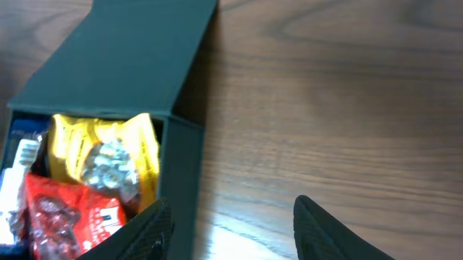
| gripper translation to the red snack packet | Left: 14.3 cm, down: 9.5 cm, forward: 9.2 cm |
